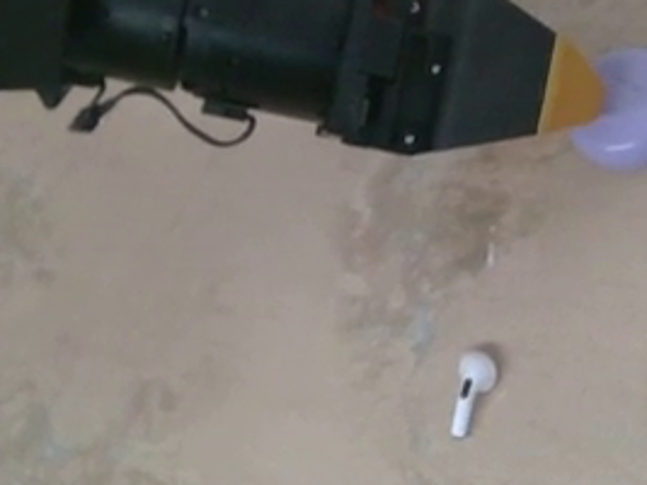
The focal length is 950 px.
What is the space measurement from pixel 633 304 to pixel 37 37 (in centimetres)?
22.7

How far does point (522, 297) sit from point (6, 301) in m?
0.338

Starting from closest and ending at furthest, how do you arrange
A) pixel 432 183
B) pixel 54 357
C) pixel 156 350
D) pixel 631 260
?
1. pixel 631 260
2. pixel 432 183
3. pixel 156 350
4. pixel 54 357

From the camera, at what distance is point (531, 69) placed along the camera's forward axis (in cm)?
32.2

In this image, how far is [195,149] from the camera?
53.2cm

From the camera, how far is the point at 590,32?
400 mm

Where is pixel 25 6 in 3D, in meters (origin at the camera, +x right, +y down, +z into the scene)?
(-0.091, -0.072, 0.289)

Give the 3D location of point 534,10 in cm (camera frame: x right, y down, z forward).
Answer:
(9.7, -10.6, 42.1)

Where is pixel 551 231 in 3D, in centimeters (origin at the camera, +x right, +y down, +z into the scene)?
(9.2, -0.4, 37.9)

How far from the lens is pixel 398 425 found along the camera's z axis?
1.290 ft

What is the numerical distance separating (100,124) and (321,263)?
21.6 cm

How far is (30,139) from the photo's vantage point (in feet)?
2.092

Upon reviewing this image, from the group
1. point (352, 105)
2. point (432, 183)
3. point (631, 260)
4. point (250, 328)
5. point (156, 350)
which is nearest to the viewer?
point (352, 105)

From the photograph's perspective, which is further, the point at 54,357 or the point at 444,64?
the point at 54,357

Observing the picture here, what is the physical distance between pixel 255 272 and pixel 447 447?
140 millimetres

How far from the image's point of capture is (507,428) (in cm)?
36.3

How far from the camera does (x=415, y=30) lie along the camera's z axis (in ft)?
1.031

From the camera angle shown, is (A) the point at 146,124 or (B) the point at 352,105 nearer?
(B) the point at 352,105

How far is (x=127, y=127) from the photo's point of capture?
577mm

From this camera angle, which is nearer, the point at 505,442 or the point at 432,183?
the point at 505,442

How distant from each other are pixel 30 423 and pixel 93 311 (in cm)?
6.6

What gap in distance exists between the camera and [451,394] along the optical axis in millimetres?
383

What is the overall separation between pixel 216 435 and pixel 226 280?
0.248ft
